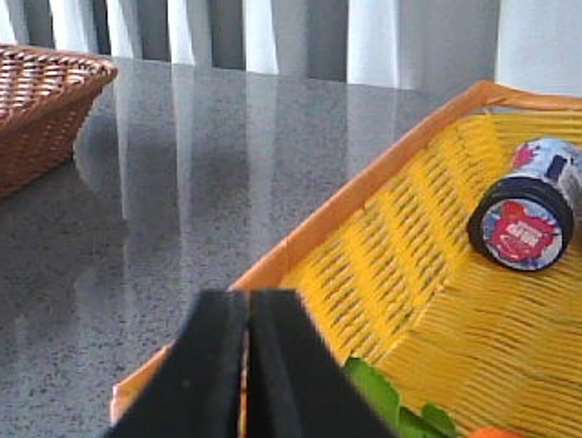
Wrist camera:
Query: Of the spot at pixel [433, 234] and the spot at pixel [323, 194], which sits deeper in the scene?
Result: the spot at pixel [323, 194]
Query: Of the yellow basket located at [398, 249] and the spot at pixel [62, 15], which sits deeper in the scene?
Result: the spot at pixel [62, 15]
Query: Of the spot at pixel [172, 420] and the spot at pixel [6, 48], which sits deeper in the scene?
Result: the spot at pixel [6, 48]
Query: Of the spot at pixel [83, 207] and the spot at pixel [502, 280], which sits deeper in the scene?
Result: the spot at pixel [83, 207]
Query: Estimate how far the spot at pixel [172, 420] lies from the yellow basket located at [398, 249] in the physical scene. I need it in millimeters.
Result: 371 millimeters
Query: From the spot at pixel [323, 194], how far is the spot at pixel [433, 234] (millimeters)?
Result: 145 millimeters
